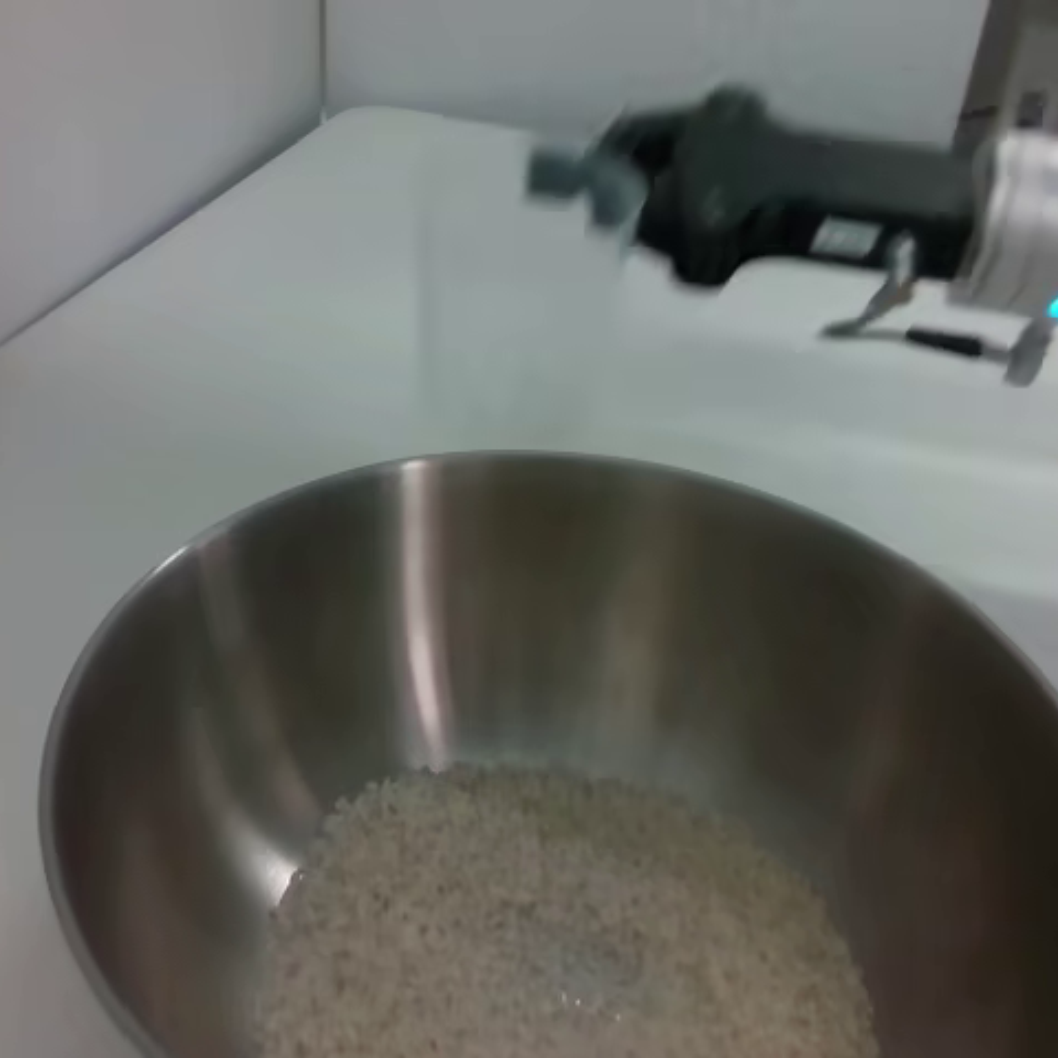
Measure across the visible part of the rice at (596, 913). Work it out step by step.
Real size ≈ 14.2 cm
Edge pixels: (276, 913), (825, 913)
Size in pixels = 825 - 276 = 549 px
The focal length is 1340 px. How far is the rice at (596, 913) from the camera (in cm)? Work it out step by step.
Depth = focal length × real size / size in pixels = 1340 × 14.2 / 549 = 34.7 cm
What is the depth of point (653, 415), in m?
0.562
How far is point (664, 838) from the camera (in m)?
0.373
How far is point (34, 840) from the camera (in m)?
0.376
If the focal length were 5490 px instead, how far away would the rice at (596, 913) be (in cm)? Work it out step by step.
Depth = focal length × real size / size in pixels = 5490 × 14.2 / 549 = 142.0 cm
